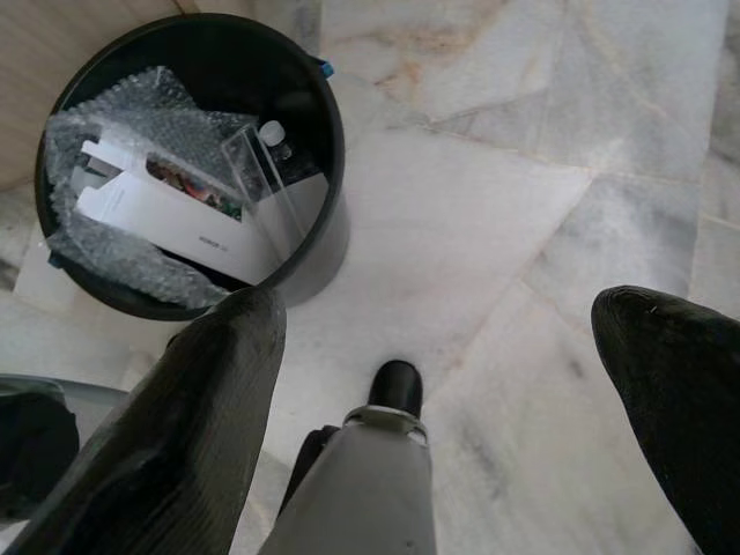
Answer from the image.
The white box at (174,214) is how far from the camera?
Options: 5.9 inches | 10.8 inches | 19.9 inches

19.9 inches

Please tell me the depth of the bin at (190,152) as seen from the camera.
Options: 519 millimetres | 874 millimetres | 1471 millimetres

519 millimetres

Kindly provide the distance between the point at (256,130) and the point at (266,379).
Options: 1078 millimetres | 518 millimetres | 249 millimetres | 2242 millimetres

518 millimetres

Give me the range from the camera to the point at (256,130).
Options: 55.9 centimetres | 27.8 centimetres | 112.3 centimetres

55.9 centimetres

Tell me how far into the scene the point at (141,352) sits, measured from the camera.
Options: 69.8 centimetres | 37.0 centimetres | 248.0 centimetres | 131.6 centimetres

69.8 centimetres

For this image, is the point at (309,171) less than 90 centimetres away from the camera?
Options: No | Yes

Yes

